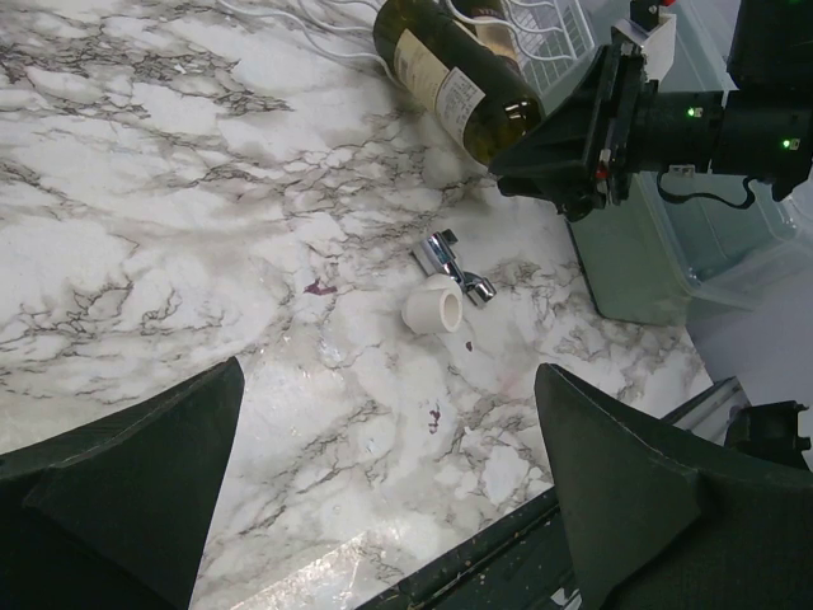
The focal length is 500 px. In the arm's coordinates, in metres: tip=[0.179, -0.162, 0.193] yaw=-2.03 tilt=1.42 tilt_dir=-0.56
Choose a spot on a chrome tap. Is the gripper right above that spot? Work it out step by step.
Chrome tap: at (433, 253)
Spot straight below the gripper: (213, 475)
Offset right in the picture ≈ 0.143 m
Offset up in the picture ≈ 0.199 m
Picture right, in the arm's axes = (cos(yaw), sin(yaw)) = (cos(-2.03), sin(-2.03)) = (-0.443, -0.896)
Picture up, in the arm's axes = (-sin(yaw), cos(yaw)) = (0.896, -0.443)
Move = offset right × picture right + offset up × picture up = 0.143 × (-0.443, -0.896) + 0.199 × (0.896, -0.443) = (0.115, -0.216) m
New position = tip + move = (0.179, -0.162) + (0.115, -0.216) = (0.294, -0.378) m
Length of the move = √(0.115² + (-0.216)²) = 0.245 m
Lined up (within 0.02 m)? 0.245 ≥ 0.02, so no
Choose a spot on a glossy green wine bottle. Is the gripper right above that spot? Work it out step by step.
Glossy green wine bottle: at (484, 104)
Spot straight below the gripper: (213, 475)
Offset right in the picture ≈ 0.128 m
Offset up in the picture ≈ 0.287 m
Picture right, in the arm's axes = (cos(yaw), sin(yaw)) = (cos(-2.03), sin(-2.03)) = (-0.443, -0.896)
Picture up, in the arm's axes = (-sin(yaw), cos(yaw)) = (0.896, -0.443)
Move = offset right × picture right + offset up × picture up = 0.128 × (-0.443, -0.896) + 0.287 × (0.896, -0.443) = (0.200, -0.242) m
New position = tip + move = (0.179, -0.162) + (0.200, -0.242) = (0.379, -0.404) m
Length of the move = √(0.200² + (-0.242)²) = 0.314 m
Lined up (within 0.02 m)? 0.314 ≥ 0.02, so no
